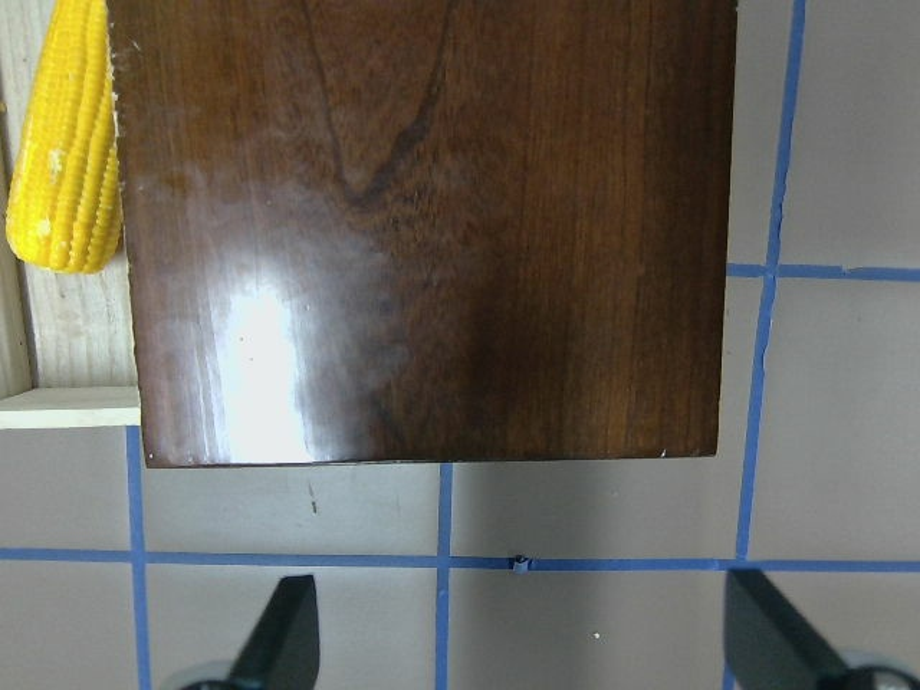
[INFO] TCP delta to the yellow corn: 209 mm left, 110 mm up, 177 mm forward
